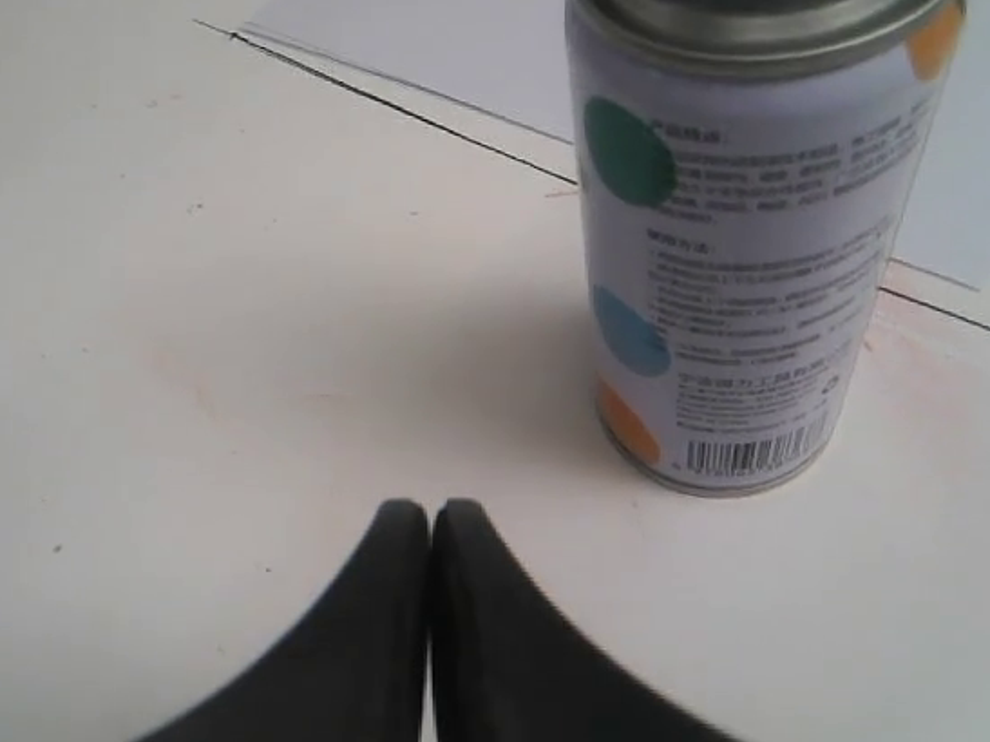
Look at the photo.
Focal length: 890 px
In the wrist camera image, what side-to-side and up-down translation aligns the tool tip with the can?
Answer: right by 47 mm / up by 64 mm
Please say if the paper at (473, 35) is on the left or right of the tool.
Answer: right
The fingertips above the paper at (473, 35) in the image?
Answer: no
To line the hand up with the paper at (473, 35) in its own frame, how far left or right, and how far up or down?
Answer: right by 24 mm / up by 71 mm
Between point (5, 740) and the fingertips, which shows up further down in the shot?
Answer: point (5, 740)
